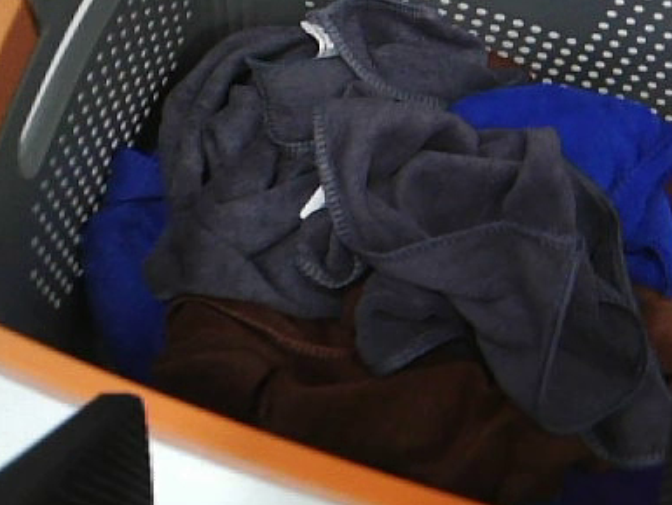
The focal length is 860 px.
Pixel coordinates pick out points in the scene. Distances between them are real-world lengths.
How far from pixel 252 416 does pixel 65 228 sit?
115 millimetres

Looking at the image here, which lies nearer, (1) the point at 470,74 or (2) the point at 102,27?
(2) the point at 102,27

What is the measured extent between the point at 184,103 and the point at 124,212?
2.52 inches

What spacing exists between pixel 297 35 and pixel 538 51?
132 millimetres

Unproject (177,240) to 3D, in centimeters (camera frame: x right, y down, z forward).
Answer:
(-7.0, -0.6, 39.1)

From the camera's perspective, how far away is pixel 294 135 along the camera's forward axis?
0.434m

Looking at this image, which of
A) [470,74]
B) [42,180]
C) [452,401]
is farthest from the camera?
[470,74]

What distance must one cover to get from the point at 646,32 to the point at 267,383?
0.841 feet

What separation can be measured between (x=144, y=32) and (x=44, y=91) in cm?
9.1

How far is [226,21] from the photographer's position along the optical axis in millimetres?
485

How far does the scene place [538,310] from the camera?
13.58 inches

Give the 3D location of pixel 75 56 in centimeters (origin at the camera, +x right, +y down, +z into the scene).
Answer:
(-10.2, -7.7, 34.9)

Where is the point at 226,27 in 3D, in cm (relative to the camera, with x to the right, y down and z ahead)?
(-6.1, -12.7, 48.8)

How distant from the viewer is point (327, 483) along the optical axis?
25.5 centimetres

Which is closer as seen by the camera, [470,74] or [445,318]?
[445,318]

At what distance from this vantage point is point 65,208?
381 mm

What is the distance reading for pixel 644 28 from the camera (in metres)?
0.424

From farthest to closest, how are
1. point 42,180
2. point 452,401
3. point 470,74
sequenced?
point 470,74
point 452,401
point 42,180

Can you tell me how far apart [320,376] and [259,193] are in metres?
0.092

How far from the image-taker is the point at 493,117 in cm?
43.7

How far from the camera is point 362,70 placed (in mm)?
452

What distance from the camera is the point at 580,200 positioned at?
0.420 m

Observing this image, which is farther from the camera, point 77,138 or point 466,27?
point 466,27
